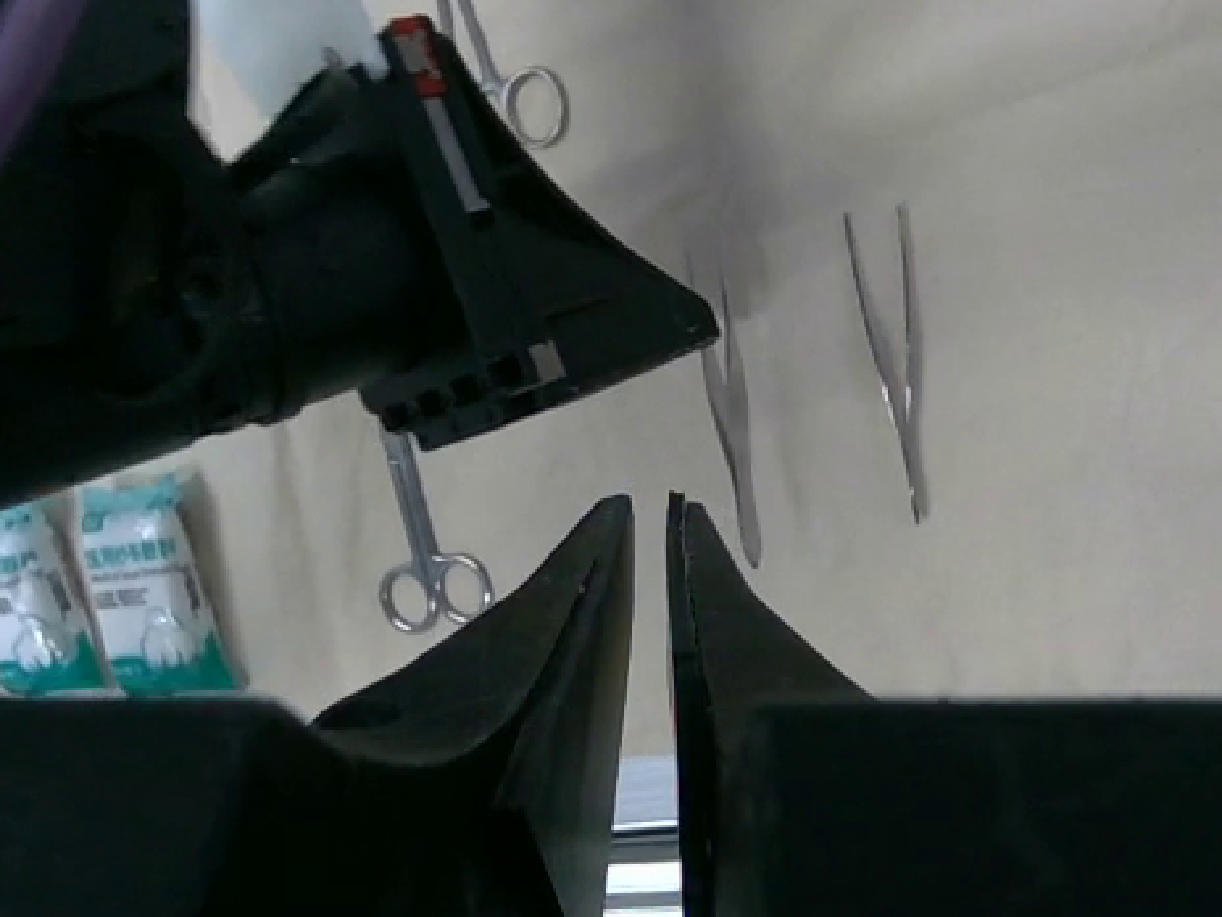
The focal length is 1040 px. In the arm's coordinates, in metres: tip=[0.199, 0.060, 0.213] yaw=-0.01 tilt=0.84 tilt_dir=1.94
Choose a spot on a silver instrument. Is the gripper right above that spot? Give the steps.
Silver instrument: pixel (427, 570)
Spot straight below the gripper: (915, 388)
Offset right in the picture ≈ -0.191 m
Offset up in the picture ≈ -0.080 m
Picture right, in the arm's axes = (cos(yaw), sin(yaw)) = (cos(-0.01), sin(-0.01)) = (1.000, -0.010)
Picture up, in the arm's axes = (-sin(yaw), cos(yaw)) = (0.010, 1.000)
Move = offset right * picture right + offset up * picture up = -0.191 * (1.000, -0.010) + (-0.080) * (0.010, 1.000) = (-0.192, -0.078) m
Target = tip + move = (0.199, 0.060) + (-0.192, -0.078) = (0.007, -0.018) m
Distance to move = sqrt((-0.192)^2 + (-0.078)^2) = 0.207 m
Lined up (within 0.02 m)? 0.207 >= 0.02, so no
